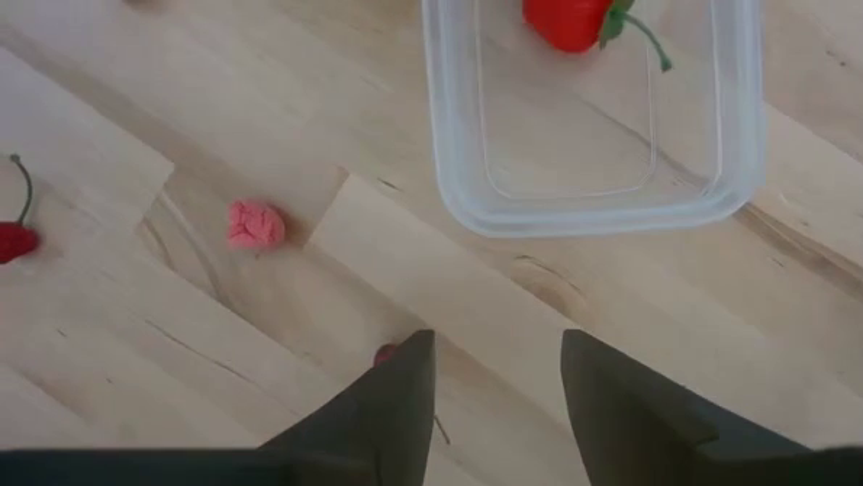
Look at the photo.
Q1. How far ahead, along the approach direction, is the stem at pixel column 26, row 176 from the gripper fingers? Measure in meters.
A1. 0.15 meters

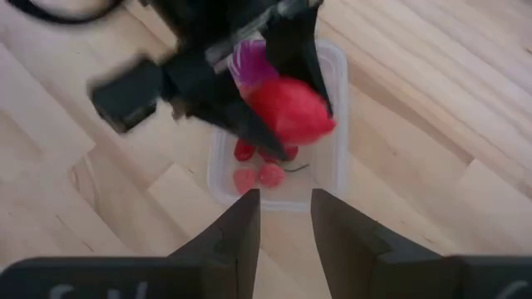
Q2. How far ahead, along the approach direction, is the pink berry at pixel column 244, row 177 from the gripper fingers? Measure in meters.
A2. 0.16 meters

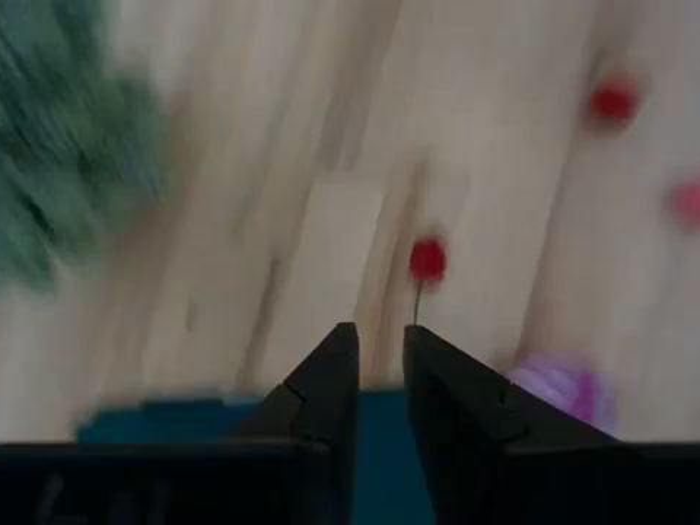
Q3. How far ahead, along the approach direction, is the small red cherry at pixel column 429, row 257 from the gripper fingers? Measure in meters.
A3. 0.16 meters

